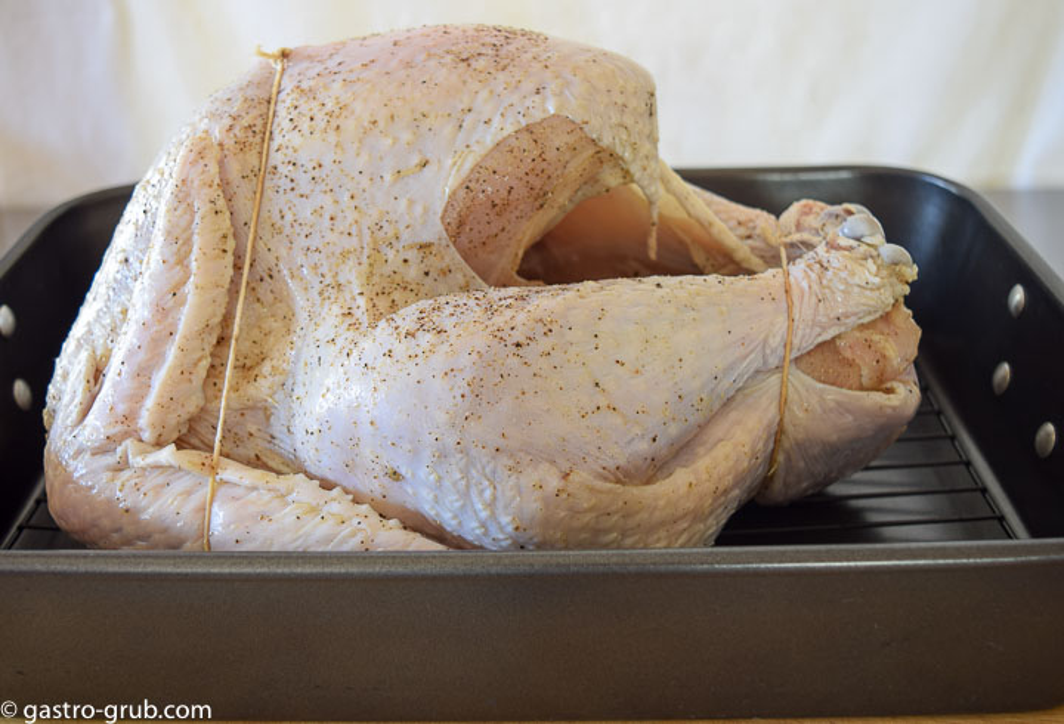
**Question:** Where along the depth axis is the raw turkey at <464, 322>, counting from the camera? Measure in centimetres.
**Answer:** 65.0 cm

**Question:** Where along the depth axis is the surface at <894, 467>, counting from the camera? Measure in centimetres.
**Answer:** 76.5 cm

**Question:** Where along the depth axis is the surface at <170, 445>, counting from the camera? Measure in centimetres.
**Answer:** 66.1 cm

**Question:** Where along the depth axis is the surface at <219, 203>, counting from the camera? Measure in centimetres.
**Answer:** 67.6 cm

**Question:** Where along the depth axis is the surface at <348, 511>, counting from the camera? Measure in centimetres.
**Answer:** 64.7 cm

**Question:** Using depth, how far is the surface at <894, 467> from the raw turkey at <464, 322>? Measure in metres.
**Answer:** 0.240 m

